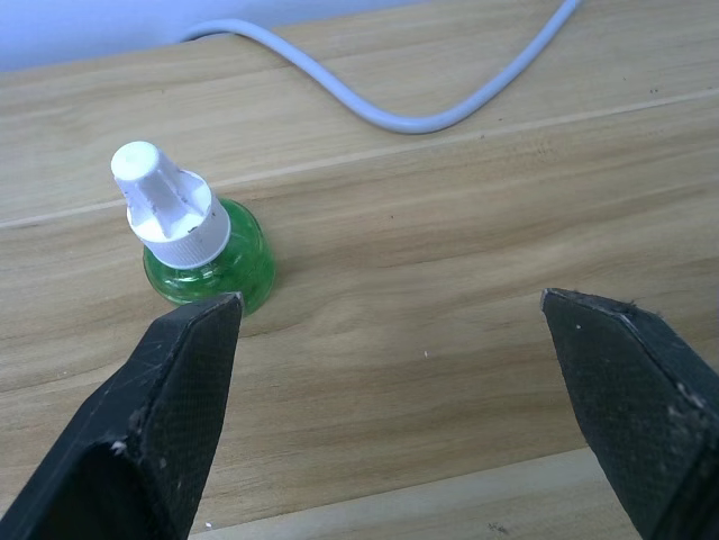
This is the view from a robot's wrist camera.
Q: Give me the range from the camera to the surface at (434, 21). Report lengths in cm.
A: about 23.5 cm
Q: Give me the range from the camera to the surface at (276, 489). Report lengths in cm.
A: about 14.7 cm
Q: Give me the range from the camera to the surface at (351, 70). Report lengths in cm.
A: about 22.2 cm
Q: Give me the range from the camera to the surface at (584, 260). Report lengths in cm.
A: about 17.2 cm
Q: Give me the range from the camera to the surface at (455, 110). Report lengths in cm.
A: about 20.0 cm
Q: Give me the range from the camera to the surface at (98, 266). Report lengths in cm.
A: about 17.6 cm
